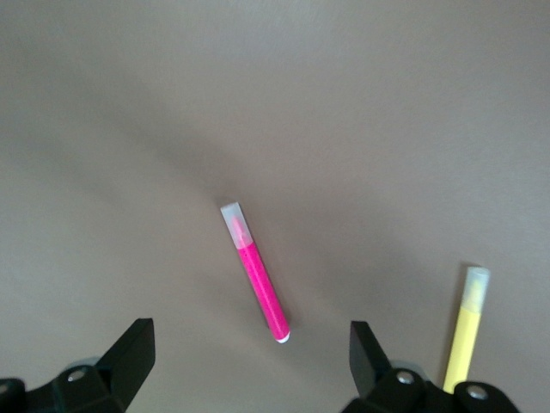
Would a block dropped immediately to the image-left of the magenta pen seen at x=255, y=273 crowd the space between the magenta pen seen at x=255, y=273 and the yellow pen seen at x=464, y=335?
no

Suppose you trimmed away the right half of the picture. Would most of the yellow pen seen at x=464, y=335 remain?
no

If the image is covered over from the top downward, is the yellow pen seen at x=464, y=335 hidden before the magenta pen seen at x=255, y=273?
no

